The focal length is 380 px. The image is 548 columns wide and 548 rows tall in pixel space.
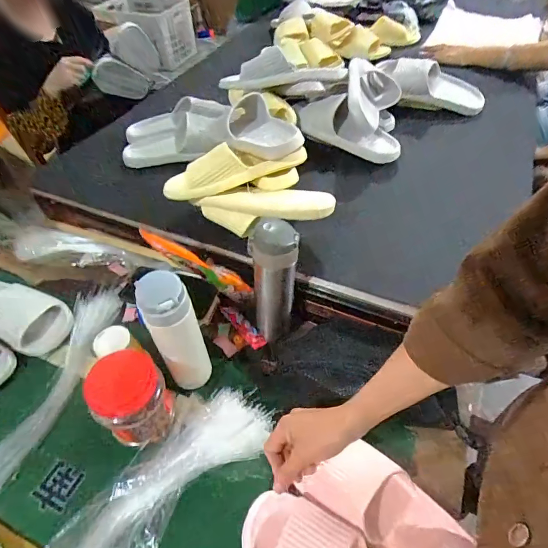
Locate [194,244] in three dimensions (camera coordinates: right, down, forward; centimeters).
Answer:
(-14.9, -5.5, 70.8)

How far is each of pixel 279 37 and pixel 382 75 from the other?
1.554ft

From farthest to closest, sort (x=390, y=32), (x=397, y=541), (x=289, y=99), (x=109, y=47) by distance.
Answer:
(x=390, y=32), (x=109, y=47), (x=289, y=99), (x=397, y=541)

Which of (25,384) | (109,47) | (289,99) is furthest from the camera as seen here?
(109,47)

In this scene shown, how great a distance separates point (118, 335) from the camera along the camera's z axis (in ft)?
1.849

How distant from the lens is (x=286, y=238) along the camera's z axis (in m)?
0.542

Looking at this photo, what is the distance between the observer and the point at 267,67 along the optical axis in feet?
2.821

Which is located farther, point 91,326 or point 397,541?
point 91,326

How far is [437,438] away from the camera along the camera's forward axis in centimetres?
55.9

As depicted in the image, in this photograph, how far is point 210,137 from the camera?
2.794ft

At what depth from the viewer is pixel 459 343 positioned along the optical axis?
334 mm

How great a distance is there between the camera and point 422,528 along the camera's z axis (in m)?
0.470

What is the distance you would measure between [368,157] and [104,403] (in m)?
0.686

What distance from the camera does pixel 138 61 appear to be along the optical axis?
3.967 ft

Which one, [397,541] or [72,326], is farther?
[72,326]

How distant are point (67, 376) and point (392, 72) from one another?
0.957 metres

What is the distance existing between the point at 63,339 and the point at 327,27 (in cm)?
114.3

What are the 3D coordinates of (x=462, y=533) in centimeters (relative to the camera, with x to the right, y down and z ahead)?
(23.1, 31.8, 46.1)

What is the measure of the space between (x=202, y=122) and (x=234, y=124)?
95 millimetres

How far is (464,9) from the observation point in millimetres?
1446

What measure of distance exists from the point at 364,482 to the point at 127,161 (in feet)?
2.522

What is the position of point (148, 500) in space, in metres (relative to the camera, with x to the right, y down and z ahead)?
(-0.162, 0.294, 0.488)

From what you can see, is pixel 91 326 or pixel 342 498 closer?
pixel 342 498
